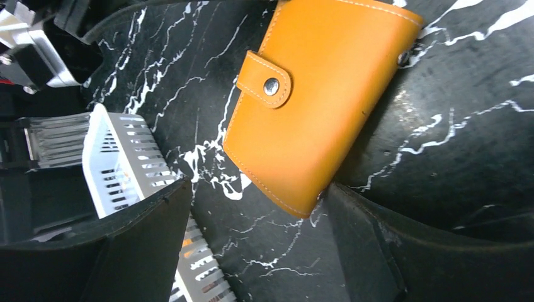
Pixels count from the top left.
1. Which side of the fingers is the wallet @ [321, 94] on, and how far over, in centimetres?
About 3.0 cm right, I think.
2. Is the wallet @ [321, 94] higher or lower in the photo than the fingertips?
The wallet @ [321, 94] is higher in the photo.
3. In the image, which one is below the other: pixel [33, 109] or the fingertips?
In the image, the fingertips are below pixel [33, 109].
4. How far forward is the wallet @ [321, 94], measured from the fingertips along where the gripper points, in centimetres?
2.1 cm.
